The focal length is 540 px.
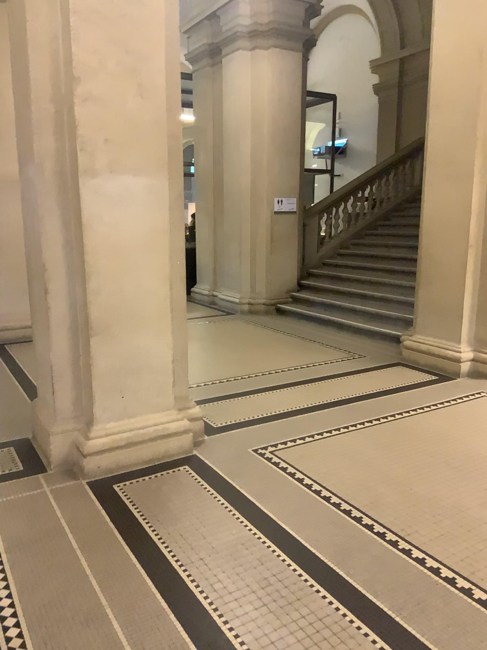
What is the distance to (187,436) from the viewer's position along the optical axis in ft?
11.6

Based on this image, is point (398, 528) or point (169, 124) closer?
point (398, 528)

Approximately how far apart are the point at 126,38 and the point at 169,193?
86 cm

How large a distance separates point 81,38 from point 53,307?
4.88 ft

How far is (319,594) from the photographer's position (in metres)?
2.19

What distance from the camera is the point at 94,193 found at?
304 centimetres

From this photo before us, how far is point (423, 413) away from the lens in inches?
164

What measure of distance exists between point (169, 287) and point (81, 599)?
1.83 meters

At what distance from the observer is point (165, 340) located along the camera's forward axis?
3408mm

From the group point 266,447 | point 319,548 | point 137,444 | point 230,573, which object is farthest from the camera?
point 266,447

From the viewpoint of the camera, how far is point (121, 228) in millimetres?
3160

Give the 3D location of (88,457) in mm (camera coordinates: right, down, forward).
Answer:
(-910, 823, 3199)

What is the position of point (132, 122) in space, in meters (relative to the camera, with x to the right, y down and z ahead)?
(-0.63, -1.12, 3.09)

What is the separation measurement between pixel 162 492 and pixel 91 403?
2.25 feet

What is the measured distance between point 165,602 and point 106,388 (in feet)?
4.67

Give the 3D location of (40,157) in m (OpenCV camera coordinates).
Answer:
(-1.16, -0.92, 3.11)

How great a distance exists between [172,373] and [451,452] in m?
1.87

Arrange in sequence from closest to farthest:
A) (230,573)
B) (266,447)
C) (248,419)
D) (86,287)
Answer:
1. (230,573)
2. (86,287)
3. (266,447)
4. (248,419)

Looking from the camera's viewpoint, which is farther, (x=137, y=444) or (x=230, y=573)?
(x=137, y=444)

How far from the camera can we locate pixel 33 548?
2.49 m

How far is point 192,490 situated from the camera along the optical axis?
3016 millimetres

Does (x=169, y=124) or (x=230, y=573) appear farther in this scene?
(x=169, y=124)

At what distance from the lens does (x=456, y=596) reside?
7.13ft
